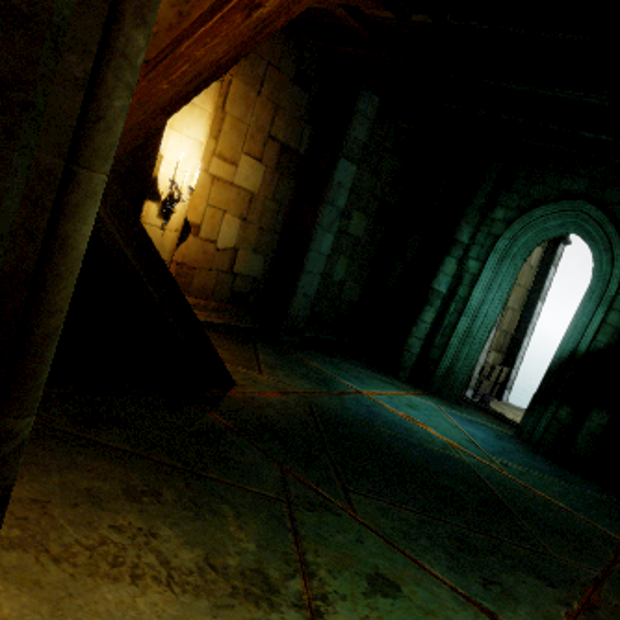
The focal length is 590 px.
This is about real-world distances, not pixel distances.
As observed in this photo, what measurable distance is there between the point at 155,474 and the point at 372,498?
88.1 inches

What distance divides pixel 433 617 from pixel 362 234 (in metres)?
9.83

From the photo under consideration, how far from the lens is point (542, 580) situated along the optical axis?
210 inches

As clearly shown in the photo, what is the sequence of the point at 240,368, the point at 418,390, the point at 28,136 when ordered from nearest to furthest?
the point at 28,136 < the point at 240,368 < the point at 418,390

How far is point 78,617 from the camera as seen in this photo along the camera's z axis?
9.10ft

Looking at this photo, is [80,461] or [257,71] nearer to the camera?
[80,461]

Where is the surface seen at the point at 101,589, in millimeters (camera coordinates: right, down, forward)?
(-1118, 1506, 3021)

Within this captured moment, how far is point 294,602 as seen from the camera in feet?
11.7

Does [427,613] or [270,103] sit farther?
[270,103]

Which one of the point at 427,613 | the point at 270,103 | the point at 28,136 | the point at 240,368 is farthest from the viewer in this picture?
the point at 270,103

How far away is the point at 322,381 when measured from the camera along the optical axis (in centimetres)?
948

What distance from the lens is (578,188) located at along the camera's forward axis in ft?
36.2

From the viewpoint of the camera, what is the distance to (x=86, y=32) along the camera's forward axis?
40.1 inches

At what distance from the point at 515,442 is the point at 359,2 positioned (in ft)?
24.6

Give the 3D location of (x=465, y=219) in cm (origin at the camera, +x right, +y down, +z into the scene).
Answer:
(305, -170, 1202)

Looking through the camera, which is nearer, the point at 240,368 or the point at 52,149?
the point at 52,149

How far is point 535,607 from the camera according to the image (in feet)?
15.6

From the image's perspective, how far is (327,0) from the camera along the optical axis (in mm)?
7725

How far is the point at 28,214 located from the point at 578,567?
6.57 m

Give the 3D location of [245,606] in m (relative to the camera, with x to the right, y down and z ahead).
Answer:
(-0.38, 1.76, 3.35)

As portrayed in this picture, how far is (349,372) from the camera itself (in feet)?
36.2

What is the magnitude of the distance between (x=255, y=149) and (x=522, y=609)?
7.69 meters

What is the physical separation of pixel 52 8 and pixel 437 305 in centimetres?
1163
